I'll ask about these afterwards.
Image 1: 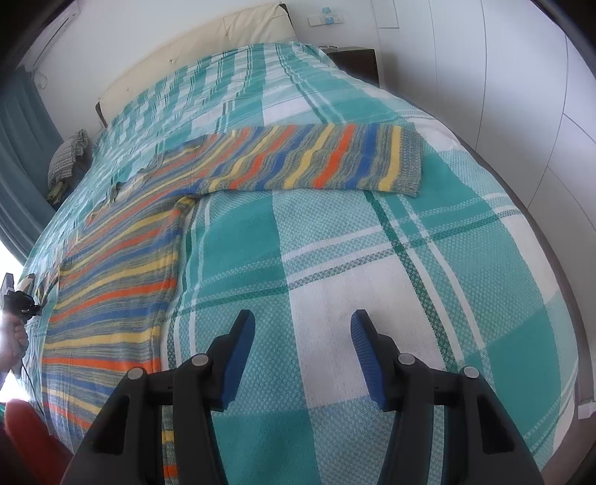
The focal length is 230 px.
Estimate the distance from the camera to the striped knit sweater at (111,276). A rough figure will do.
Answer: 21 centimeters
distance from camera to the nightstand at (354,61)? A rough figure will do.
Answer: 103 centimeters
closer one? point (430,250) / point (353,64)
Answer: point (430,250)
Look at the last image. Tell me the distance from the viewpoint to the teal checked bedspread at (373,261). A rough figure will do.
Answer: 14 centimeters
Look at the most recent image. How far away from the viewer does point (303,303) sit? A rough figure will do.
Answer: 14 centimeters
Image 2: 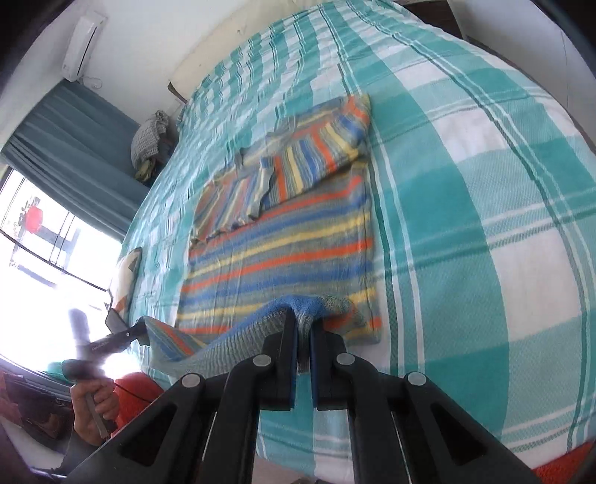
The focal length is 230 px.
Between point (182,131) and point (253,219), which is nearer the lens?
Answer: point (253,219)
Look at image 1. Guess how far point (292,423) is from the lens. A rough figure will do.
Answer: 10 centimeters
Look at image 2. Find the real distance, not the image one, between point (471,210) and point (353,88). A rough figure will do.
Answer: 33 centimeters
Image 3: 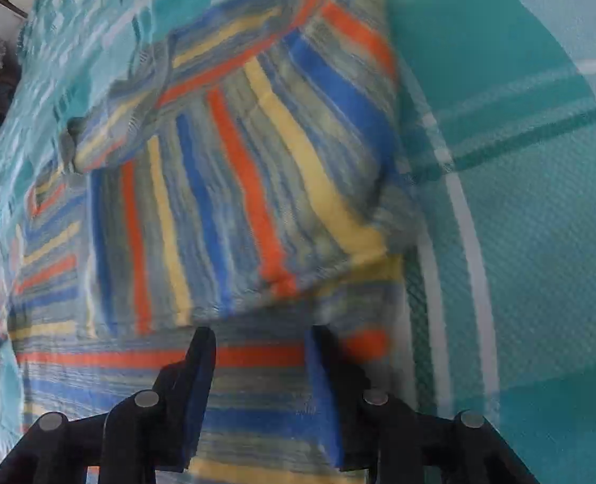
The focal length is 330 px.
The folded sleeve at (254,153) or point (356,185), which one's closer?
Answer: point (356,185)
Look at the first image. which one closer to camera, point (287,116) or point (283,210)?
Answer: point (283,210)
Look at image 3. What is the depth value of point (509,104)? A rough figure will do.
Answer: 10 centimeters
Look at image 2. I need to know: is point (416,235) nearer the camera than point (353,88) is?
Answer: yes
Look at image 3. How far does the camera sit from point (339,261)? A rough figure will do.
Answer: 11 centimeters
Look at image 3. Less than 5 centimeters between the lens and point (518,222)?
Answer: no
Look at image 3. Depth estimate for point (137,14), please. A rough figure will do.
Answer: 26 centimeters
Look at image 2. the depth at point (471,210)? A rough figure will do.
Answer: 16 centimeters
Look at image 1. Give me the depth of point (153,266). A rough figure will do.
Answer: 20 centimeters
